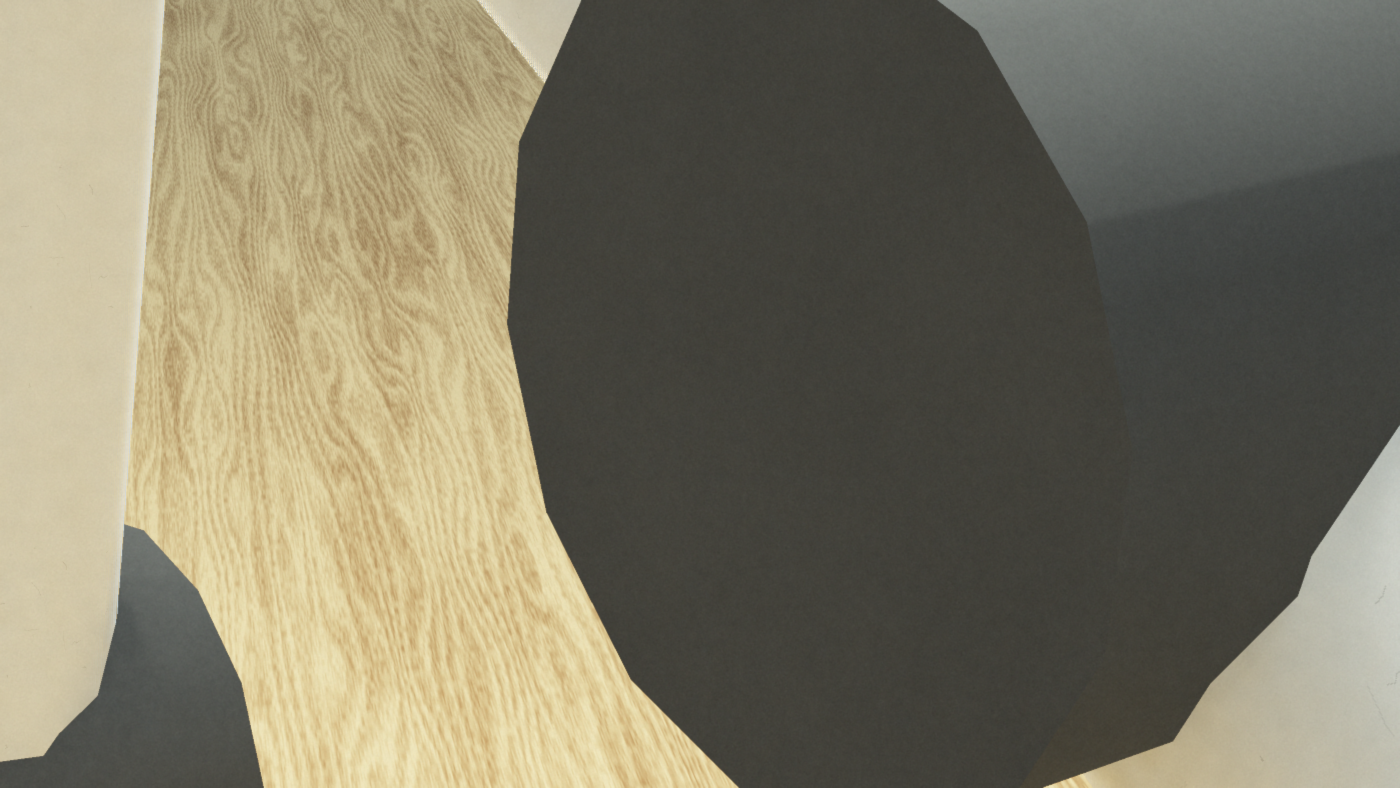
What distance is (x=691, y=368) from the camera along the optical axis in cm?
37.6

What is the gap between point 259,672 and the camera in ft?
4.20

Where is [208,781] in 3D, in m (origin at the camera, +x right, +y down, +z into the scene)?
(-0.092, 0.073, 0.711)

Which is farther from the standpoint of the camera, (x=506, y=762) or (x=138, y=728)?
(x=506, y=762)

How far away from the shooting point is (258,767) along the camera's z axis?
71.8 centimetres

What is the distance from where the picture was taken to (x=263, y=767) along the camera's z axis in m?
1.18

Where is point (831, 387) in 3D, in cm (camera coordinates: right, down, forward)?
(1.2, -0.1, 36.0)

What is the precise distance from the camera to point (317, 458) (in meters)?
1.56

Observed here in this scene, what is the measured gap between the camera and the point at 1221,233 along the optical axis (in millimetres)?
338

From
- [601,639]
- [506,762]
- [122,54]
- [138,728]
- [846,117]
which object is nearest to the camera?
[846,117]

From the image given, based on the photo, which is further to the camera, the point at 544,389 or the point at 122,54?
the point at 122,54

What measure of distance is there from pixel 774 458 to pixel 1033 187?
48 millimetres

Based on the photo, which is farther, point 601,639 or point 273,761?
point 601,639

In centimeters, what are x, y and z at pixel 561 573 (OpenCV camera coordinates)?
(-5.0, 6.5, 137.7)

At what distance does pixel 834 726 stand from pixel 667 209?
53 millimetres

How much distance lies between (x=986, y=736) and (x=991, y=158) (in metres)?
0.06

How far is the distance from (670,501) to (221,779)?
0.35 meters

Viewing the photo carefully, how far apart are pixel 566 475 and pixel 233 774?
0.33 m

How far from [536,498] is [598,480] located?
1093mm

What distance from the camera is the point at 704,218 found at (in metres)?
0.37

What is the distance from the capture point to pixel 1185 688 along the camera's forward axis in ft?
1.16

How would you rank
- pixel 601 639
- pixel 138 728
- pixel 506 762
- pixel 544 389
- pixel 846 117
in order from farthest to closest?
pixel 601 639
pixel 506 762
pixel 138 728
pixel 544 389
pixel 846 117

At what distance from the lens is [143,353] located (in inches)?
70.08
